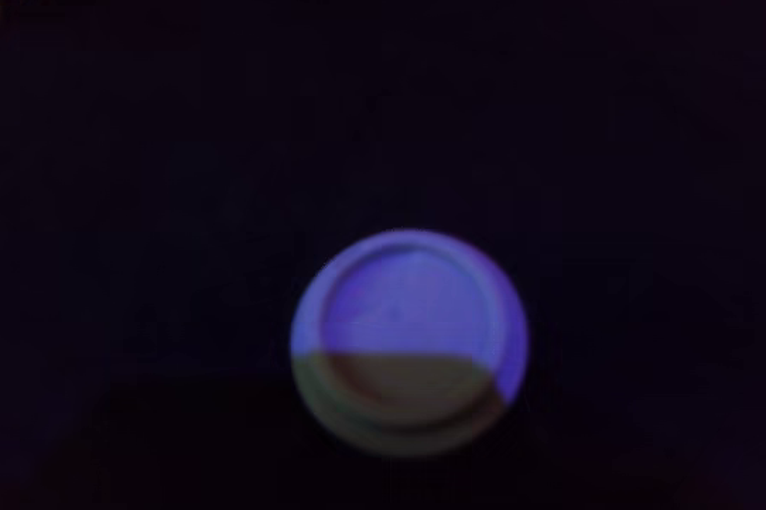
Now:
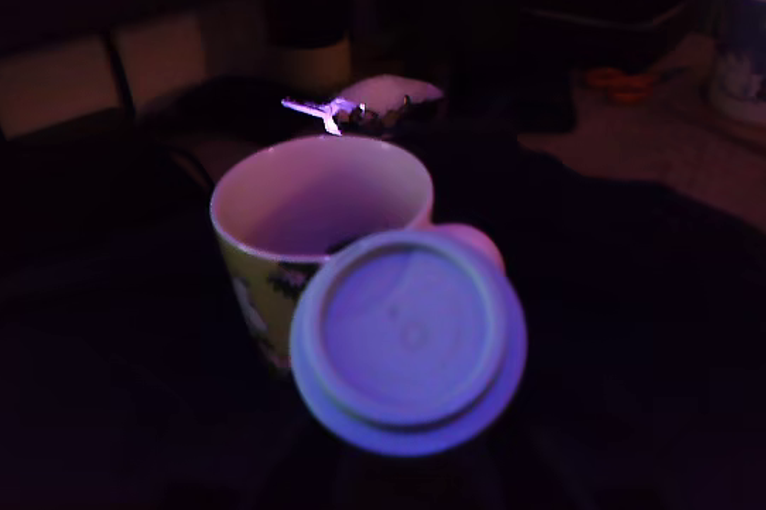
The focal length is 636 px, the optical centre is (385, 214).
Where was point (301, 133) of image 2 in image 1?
out of view
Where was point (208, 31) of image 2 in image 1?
out of view
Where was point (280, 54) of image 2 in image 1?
out of view
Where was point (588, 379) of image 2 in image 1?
[214, 40]
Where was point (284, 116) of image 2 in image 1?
out of view
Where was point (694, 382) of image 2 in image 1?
[346, 34]
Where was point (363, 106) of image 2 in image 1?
out of view
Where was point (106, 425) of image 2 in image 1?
out of view
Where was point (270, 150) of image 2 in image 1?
out of view
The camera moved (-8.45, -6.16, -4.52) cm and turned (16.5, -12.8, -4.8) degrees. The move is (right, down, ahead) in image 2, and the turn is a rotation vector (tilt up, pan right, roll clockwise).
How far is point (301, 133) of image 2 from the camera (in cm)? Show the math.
Same point in image 1: out of view, so can't triangulate
Estimated depth ≈ 44.8 cm
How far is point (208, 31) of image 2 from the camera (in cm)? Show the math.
Same point in image 1: out of view, so can't triangulate
Estimated depth ≈ 50.5 cm
